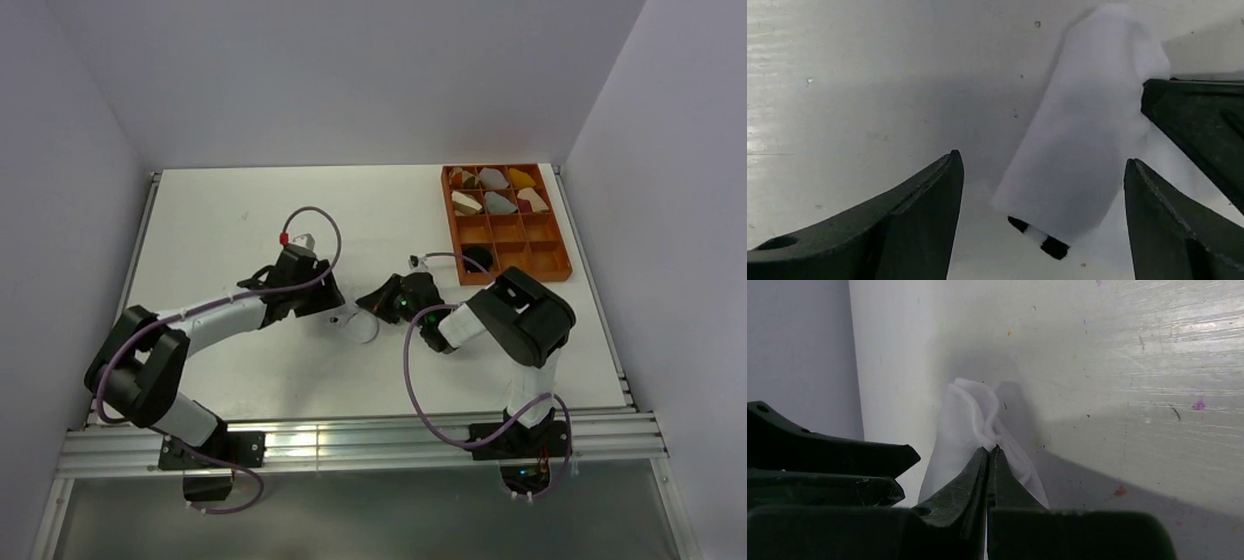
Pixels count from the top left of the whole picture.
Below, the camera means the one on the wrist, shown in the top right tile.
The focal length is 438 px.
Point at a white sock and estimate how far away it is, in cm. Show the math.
Pixel: (1085, 124)
Edges: (1039, 243), (1136, 18)
Size in the image = sqrt((1136 - 1039)^2 + (243 - 18)^2) = 245 px
Real size: about 11.7 cm
Distance = focal length * real size / size in the image = 438 * 11.7 / 245 = 20.9 cm
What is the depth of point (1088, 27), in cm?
19.3
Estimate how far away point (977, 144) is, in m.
0.19
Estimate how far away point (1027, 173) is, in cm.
20.0
